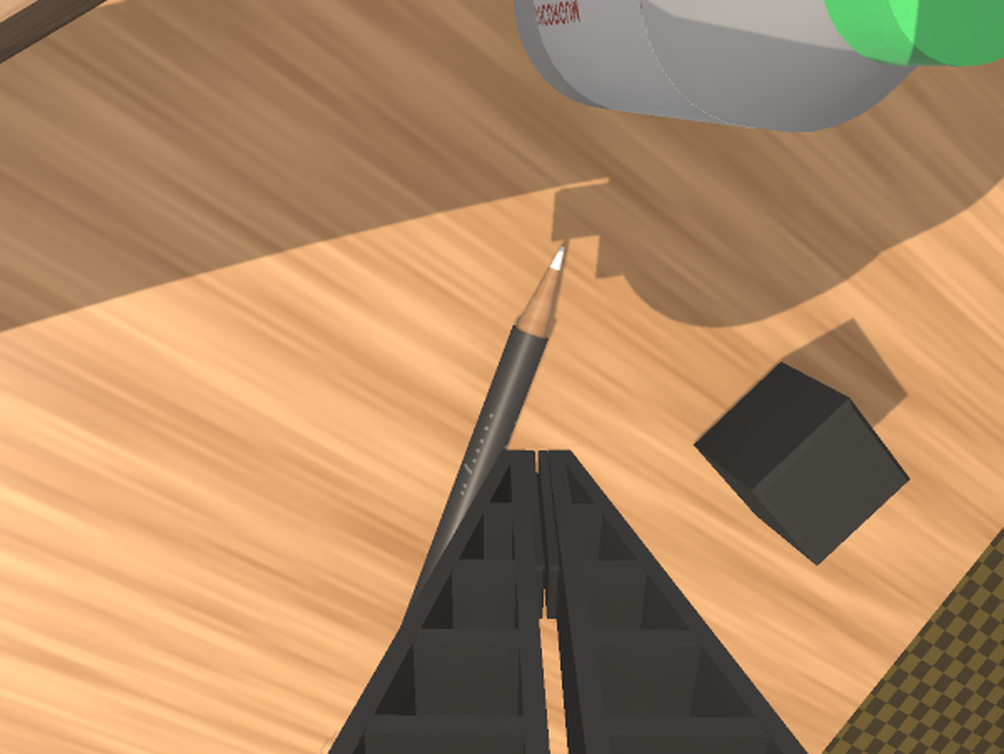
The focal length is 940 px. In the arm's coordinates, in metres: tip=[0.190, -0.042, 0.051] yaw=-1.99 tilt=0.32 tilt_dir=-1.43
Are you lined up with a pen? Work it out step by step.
Pen: at (497, 414)
Spot straight below the gripper: (444, 359)
Offset right in the picture ≈ 0.012 m
Offset up in the picture ≈ -0.013 m
Picture right, in the arm's axes = (cos(yaw), sin(yaw)) = (cos(-1.99), sin(-1.99)) = (-0.407, -0.913)
Picture up, in the arm's axes = (-sin(yaw), cos(yaw)) = (0.913, -0.407)
Move = offset right × picture right + offset up × picture up = 0.012 × (-0.407, -0.913) + (-0.013) × (0.913, -0.407) = (-0.017, -0.006) m
New position = tip + move = (0.190, -0.042) + (-0.017, -0.006) = (0.173, -0.048) m
Distance to move = √((-0.017)² + (-0.006)²) = 0.018 m
Lined up (within 0.02 m)? 0.018 < 0.02, so yes
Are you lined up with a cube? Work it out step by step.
Cube: at (803, 461)
Spot straight below the gripper: (444, 359)
Offset right in the picture ≈ 0.085 m
Offset up in the picture ≈ -0.024 m
Picture right, in the arm's axes = (cos(yaw), sin(yaw)) = (cos(-1.99), sin(-1.99)) = (-0.407, -0.913)
Picture up, in the arm's axes = (-sin(yaw), cos(yaw)) = (0.913, -0.407)
Move = offset right × picture right + offset up × picture up = 0.085 × (-0.407, -0.913) + (-0.024) × (0.913, -0.407) = (-0.057, -0.068) m
New position = tip + move = (0.190, -0.042) + (-0.057, -0.068) = (0.133, -0.110) m
Distance to move = √((-0.057)² + (-0.068)²) = 0.089 m
Lined up (within 0.02 m)? 0.089 ≥ 0.02, so no
